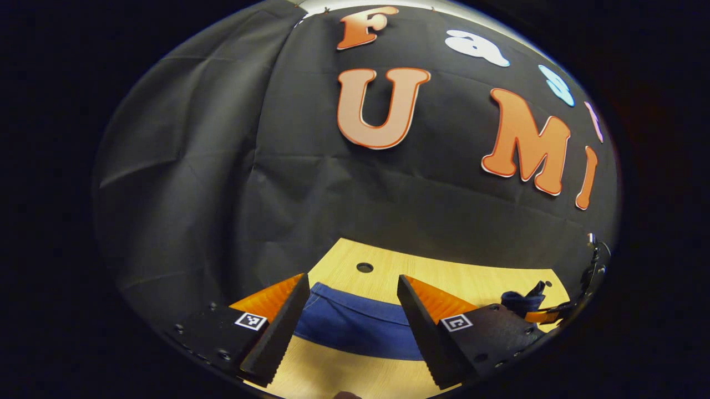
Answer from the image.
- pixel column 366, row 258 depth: 614 mm.
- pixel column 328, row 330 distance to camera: 287 mm.
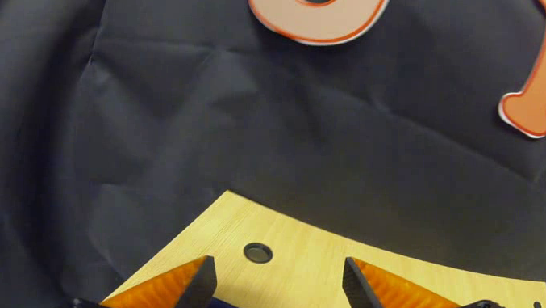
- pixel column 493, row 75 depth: 247 mm.
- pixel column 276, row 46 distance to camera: 375 mm.
